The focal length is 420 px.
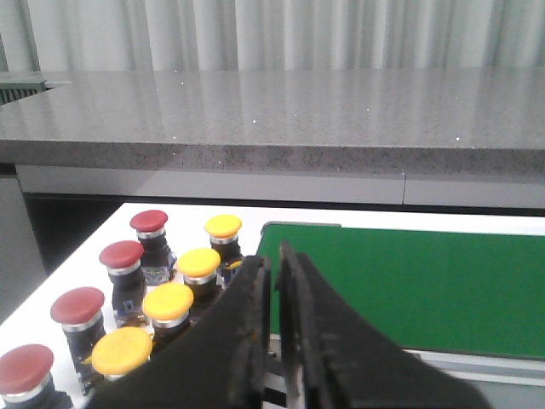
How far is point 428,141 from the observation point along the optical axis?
55.5 cm

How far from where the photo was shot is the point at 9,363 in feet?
0.883

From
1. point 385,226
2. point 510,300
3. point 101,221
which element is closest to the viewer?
point 510,300

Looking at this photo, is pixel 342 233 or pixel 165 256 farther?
pixel 165 256

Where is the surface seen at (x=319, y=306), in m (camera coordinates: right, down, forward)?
(0.010, 0.025, 0.087)

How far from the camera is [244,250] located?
0.513 metres

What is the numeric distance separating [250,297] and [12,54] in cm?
147.7

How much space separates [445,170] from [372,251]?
0.766ft

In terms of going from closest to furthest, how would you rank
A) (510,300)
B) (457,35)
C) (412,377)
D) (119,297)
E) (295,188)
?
(412,377), (510,300), (119,297), (295,188), (457,35)

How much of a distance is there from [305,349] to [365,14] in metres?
1.145

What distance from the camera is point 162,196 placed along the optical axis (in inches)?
25.39

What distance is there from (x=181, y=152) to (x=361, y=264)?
0.335 meters

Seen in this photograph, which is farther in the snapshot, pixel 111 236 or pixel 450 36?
pixel 450 36

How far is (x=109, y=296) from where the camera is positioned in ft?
1.456

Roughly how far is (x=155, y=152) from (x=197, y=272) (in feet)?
0.982

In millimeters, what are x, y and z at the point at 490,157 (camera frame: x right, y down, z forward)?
(275, -36, 531)

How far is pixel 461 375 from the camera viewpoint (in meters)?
0.276

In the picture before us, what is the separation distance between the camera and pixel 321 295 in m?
0.093

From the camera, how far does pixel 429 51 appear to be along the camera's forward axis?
3.655 feet

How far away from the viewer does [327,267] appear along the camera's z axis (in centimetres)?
35.8

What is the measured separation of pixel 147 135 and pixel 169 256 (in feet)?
0.788

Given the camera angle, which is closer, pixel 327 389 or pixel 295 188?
pixel 327 389

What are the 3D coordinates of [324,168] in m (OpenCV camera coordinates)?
(0.071, -0.024, 0.573)
